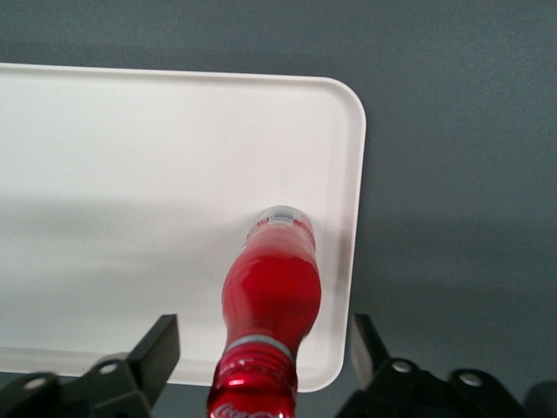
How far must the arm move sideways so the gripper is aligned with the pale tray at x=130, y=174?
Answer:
Left 118 mm
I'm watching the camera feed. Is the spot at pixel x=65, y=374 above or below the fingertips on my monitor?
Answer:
Below
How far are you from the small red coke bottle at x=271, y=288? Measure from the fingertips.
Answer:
29 mm
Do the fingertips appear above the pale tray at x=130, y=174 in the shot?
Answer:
No
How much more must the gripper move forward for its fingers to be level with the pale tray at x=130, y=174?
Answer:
132 mm
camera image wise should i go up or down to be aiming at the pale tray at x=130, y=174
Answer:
Up
